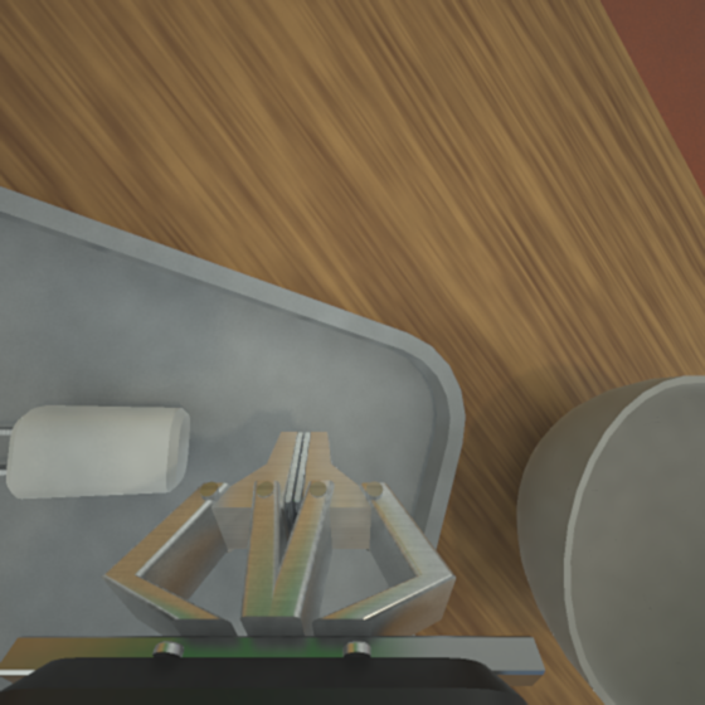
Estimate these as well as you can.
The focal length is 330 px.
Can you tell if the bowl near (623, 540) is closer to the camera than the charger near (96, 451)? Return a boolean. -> False
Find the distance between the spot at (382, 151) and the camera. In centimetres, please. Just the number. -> 16
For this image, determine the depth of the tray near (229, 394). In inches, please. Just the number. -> 5
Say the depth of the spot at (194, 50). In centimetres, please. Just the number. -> 14
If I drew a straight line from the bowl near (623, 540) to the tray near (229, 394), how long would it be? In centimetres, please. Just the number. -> 23
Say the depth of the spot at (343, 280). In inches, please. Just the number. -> 6
